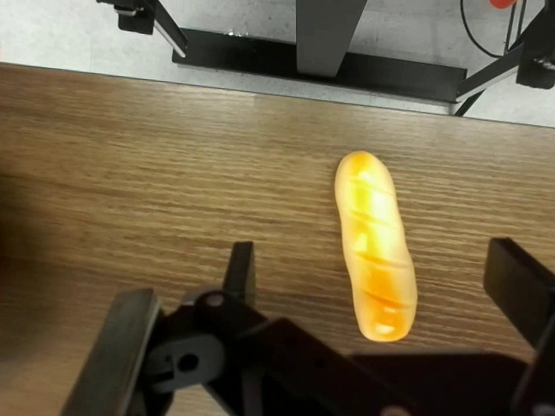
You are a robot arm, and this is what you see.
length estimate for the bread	0.11 m
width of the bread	0.03 m
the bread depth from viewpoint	0.23 m
